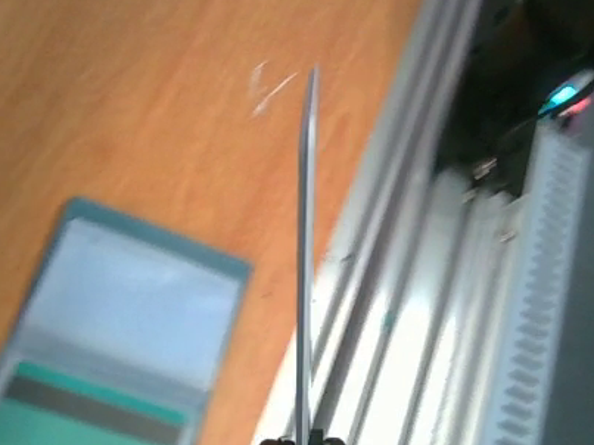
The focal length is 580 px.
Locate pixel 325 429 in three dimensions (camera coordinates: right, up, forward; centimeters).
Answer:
(1.5, -11.3, 30.8)

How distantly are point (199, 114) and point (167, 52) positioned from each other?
4.6 cm

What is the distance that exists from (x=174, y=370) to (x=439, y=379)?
15.9 cm

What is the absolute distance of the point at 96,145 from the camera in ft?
1.081

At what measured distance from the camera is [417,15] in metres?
0.452

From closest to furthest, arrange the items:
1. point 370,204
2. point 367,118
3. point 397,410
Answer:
1. point 397,410
2. point 370,204
3. point 367,118

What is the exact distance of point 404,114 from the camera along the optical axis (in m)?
0.413

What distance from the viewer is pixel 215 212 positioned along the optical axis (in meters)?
0.337

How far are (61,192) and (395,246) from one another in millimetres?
200

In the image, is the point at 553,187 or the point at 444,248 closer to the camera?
the point at 444,248

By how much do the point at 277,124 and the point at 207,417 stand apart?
18.6 cm

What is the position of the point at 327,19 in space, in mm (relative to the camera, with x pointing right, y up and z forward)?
(22, 143, 421)

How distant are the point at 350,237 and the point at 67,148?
0.566 ft

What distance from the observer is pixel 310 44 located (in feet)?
1.335

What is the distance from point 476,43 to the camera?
44.9 centimetres

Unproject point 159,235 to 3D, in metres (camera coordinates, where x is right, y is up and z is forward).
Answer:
(-0.075, -0.007, 0.315)

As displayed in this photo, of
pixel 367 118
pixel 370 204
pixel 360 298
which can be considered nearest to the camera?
pixel 360 298

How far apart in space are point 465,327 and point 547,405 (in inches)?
2.87

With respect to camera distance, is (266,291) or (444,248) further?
(444,248)

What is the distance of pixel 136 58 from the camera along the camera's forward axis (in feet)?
1.178

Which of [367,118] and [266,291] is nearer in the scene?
[266,291]

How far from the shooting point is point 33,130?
0.321 meters

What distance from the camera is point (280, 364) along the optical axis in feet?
1.036
